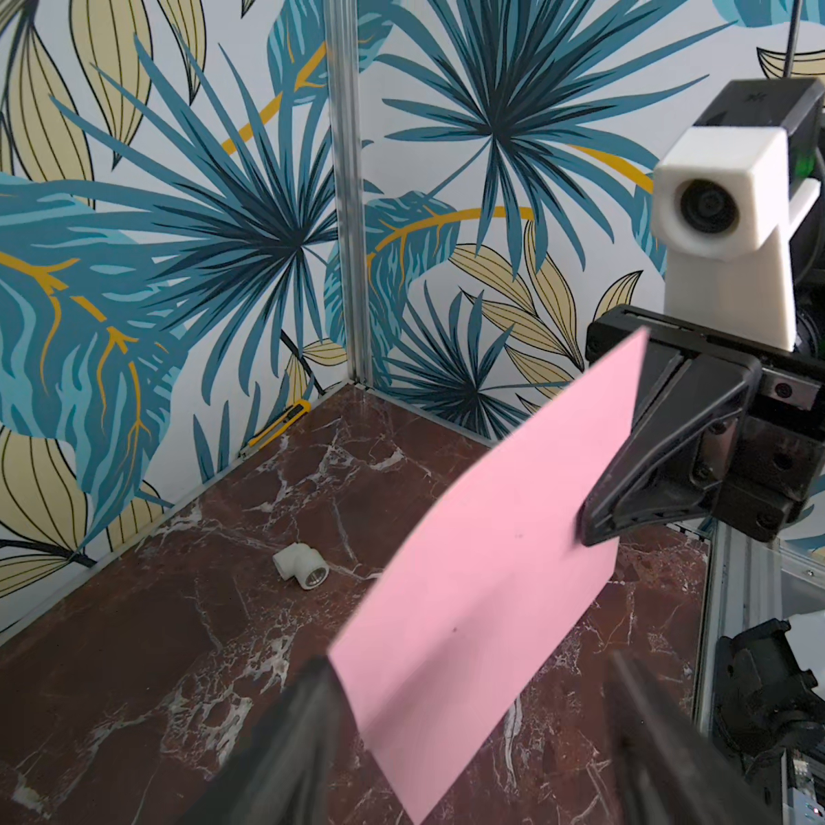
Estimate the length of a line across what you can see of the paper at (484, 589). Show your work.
Physical size ≈ 12.0 cm
Edges: (366, 744), (636, 393)
Size in pixels = √((636 - 366)² + (744 - 393)²) = 443 px
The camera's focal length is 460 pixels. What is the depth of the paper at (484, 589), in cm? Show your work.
Depth = focal length × physical size / size in pixels = 460 × 12.0 / 443 = 12.5 cm
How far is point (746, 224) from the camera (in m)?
0.136
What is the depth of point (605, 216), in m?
0.630
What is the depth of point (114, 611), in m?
0.550
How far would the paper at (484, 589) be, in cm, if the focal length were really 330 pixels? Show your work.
Depth = focal length × physical size / size in pixels = 330 × 12.0 / 443 = 8.9 cm
